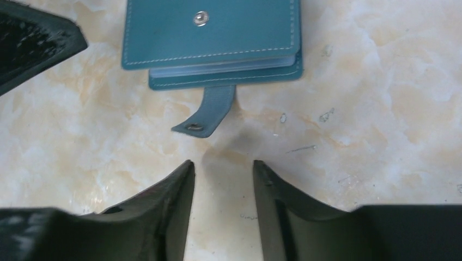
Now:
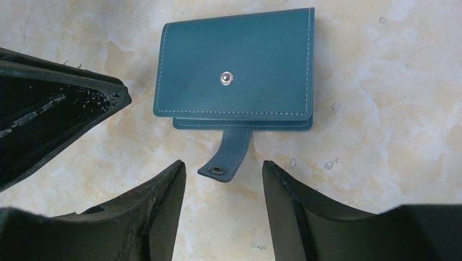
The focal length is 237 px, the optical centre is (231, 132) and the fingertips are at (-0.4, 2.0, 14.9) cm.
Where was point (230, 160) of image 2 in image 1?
[211, 117]
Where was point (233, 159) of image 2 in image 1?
[214, 116]
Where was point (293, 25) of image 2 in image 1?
out of view
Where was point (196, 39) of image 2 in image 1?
out of view
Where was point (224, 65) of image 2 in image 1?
[198, 4]
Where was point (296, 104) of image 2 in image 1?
[280, 37]
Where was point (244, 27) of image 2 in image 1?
out of view
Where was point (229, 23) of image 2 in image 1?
out of view
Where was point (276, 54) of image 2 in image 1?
out of view
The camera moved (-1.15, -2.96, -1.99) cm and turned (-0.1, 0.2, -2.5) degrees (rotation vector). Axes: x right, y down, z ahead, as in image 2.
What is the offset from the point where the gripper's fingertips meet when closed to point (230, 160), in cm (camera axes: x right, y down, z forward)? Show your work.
Match in image 1: (211, 117)
Lens distortion: small
Without the rotation = (211, 117) rotated by (0.1, -0.2, 2.5) degrees = (211, 116)
Shift in y = 116 − 160 = -44 px
Pixels from centre = 116 − 132 = -16 px
Depth = (focal length × move down − pixels from centre × move ahead) ÷ shift = (237 × (-2.96) − (-16) × (-1.99)) ÷ (-44) = (-701.52 − 31.84) ÷ (-44) = -733.36 ÷ (-44) = 16.7 cm
Right of the camera = (x − centre x) × depth ÷ focal length = (230 − 231) × 16.7 ÷ 237 = -0.1 cm
Down from the camera = (y − centre y) × depth ÷ focal length = (160 − 132) × 16.7 ÷ 237 = 2.0 cm
From the fingertips = (right, down, depth) − fingertips = (-0.1, 2.0, 16.7) − (-0.4, 2.0, 14.9) = (0.3, 0.0, 1.8) cm
Between the fingers? maybe
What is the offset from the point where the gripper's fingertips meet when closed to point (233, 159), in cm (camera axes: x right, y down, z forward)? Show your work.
Match in image 1: (214, 116)
Lens distortion: small
Without the rotation = (214, 116) rotated by (0.1, -0.2, 2.5) degrees = (214, 115)
Shift in y = 115 − 159 = -44 px
Pixels from centre = 115 − 132 = -17 px
Depth = (focal length × move down − pixels from centre × move ahead) ÷ shift = (237 × (-2.96) − (-17) × (-1.99)) ÷ (-44) = (-701.52 − 33.83) ÷ (-44) = -735.35 ÷ (-44) = 16.7 cm
Right of the camera = (x − centre x) × depth ÷ focal length = (233 − 231) × 16.7 ÷ 237 = 0.1 cm
Down from the camera = (y − centre y) × depth ÷ focal length = (159 − 132) × 16.7 ÷ 237 = 1.9 cm
From the fingertips = (right, down, depth) − fingertips = (0.1, 1.9, 16.7) − (-0.4, 2.0, 14.9) = (0.5, -0.1, 1.8) cm
Between the fingers? maybe
